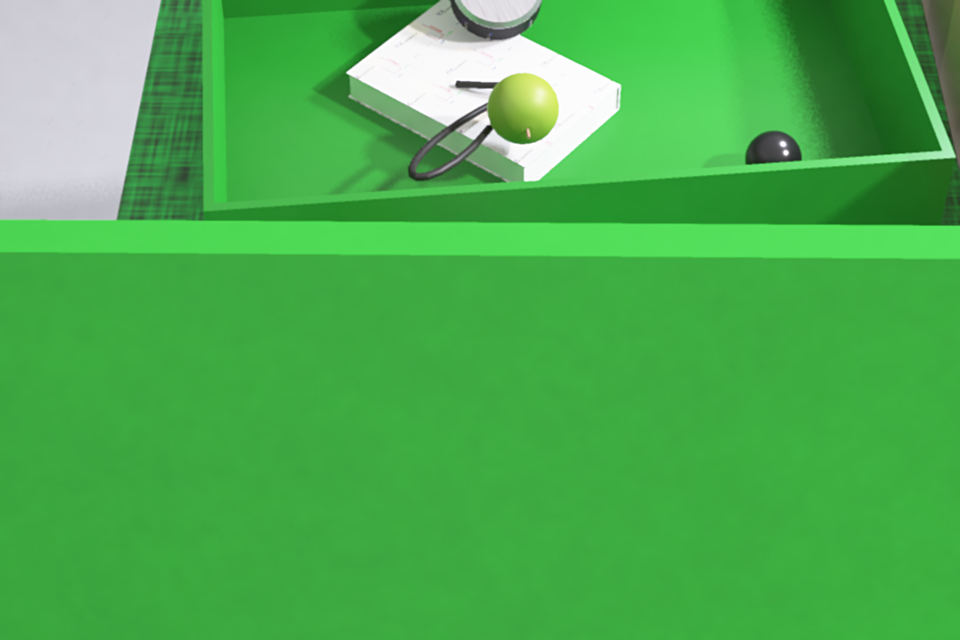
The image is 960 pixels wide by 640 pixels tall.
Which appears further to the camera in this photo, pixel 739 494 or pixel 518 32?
pixel 518 32

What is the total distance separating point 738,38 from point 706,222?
32.9cm

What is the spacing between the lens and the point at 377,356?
897mm

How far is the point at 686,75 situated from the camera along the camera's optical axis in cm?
184.3

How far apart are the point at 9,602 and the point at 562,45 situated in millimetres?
982

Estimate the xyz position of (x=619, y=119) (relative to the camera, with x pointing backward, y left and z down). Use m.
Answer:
(-1.801, -0.127, -0.182)

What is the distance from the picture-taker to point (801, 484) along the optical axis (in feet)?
3.148

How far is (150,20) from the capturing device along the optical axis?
9.932 ft

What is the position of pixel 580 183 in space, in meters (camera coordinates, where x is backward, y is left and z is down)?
(-1.571, -0.080, -0.108)

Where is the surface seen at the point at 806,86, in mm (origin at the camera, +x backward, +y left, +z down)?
(-1831, -301, -215)

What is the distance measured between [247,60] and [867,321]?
1.087 metres

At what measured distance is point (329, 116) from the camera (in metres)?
1.806

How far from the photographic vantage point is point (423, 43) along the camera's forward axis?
1.831 meters

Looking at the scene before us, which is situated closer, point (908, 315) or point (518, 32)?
point (908, 315)

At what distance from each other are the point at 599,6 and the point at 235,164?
0.401 metres

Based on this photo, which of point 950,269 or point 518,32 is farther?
point 518,32

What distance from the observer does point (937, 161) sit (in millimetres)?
1591

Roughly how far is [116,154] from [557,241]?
205.0 centimetres

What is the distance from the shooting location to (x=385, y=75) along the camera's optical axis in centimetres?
180.0

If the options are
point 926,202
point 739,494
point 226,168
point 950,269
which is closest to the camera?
point 950,269

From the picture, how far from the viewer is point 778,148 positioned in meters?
1.704

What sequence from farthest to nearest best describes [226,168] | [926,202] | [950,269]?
[226,168] → [926,202] → [950,269]

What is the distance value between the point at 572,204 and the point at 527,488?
25.47 inches
